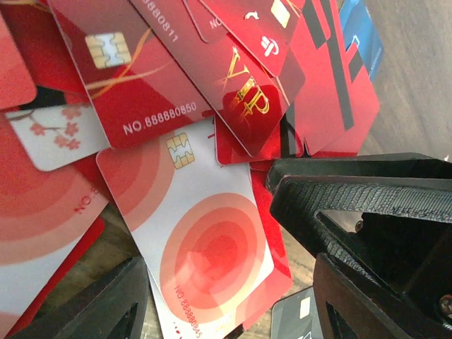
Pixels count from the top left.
Of the red credit card @ (x=263, y=25) and the white card @ (x=58, y=135), how many sit further right in the photo than the white card @ (x=58, y=135): none or one?

one

From the camera's view, the white card @ (x=58, y=135) is not on which side of the red credit card @ (x=263, y=25): left or right?

right

Trimming the image from the top edge downward, which of the red VIP card @ (x=143, y=97) or the red credit card @ (x=263, y=25) stays visible longer?

the red VIP card

Is the claim 'the red VIP card @ (x=143, y=97) is not on the right side of the photo' correct?

yes

